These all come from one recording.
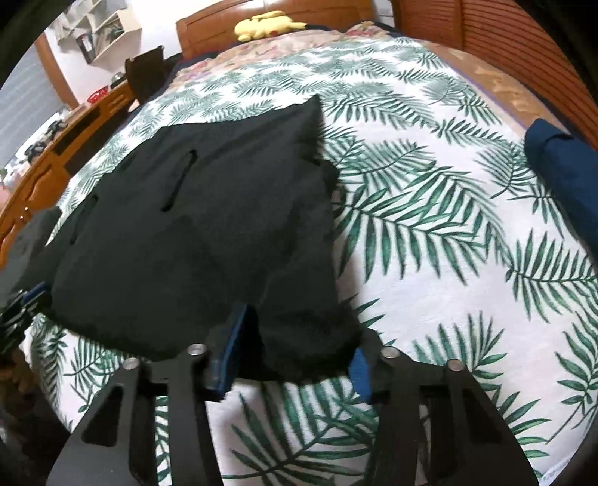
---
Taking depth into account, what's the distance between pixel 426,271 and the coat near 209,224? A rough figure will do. 6 inches
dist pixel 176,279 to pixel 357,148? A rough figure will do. 8 inches
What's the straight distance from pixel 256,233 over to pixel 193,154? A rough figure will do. 6 inches
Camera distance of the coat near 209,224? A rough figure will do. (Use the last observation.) 6 inches
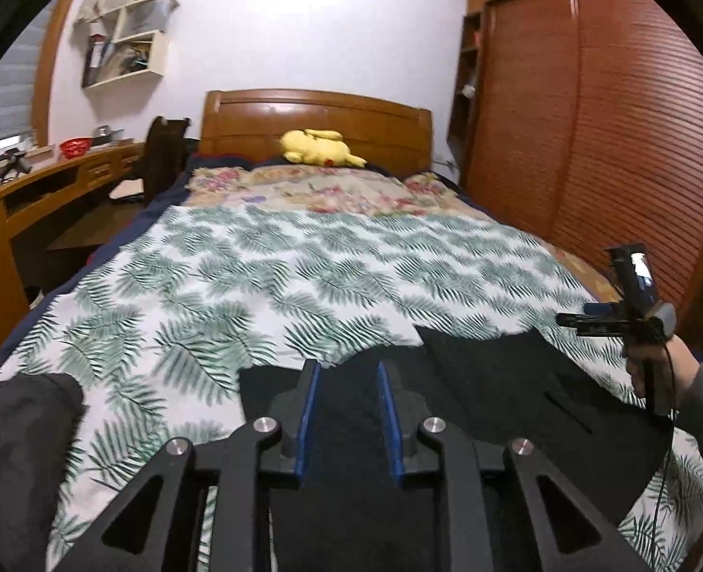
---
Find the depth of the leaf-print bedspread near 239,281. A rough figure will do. 19 inches
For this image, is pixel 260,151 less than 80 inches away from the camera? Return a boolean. true
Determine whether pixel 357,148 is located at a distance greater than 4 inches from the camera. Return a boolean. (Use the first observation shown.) true
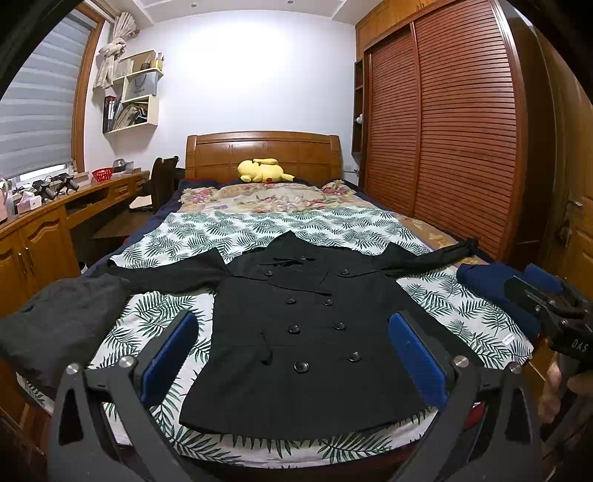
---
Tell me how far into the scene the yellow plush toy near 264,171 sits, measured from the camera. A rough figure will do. 71 inches
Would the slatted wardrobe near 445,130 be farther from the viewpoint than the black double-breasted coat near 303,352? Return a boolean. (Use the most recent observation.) true
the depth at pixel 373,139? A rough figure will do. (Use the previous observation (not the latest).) 65 inches
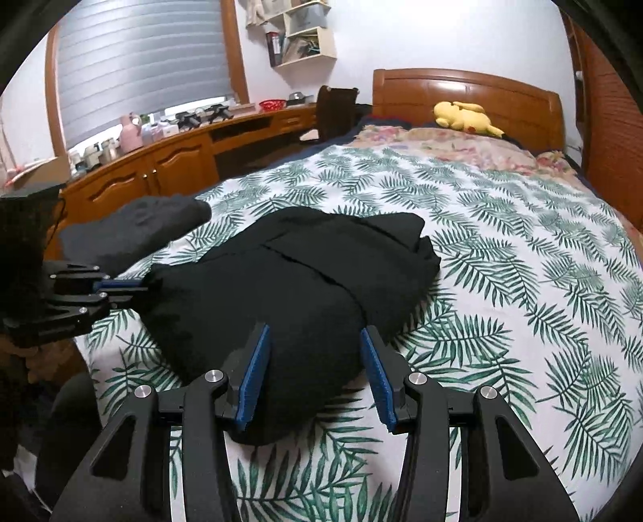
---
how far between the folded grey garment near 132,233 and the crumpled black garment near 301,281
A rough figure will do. 18 inches
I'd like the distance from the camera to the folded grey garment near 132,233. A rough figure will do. 17 inches
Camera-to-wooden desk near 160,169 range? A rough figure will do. 38 inches
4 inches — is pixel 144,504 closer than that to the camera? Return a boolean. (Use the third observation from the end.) true
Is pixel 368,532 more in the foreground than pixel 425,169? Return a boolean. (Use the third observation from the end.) true
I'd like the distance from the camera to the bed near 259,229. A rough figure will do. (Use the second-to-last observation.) 38 inches
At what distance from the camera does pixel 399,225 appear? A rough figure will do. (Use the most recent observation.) 12 inches
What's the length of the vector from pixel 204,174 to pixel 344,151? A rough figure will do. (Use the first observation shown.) 5 inches
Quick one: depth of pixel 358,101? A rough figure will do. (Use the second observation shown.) 62 inches
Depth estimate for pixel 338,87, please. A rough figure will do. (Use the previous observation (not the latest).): 74 inches
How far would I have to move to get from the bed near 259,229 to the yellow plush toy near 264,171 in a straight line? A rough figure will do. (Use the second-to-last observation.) 39 inches
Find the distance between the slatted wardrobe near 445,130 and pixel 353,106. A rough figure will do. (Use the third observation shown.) 55 inches
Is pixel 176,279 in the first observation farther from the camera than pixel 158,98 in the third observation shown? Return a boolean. false
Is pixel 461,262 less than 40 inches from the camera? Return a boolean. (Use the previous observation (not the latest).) true
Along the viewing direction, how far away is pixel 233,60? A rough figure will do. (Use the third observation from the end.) 51 inches
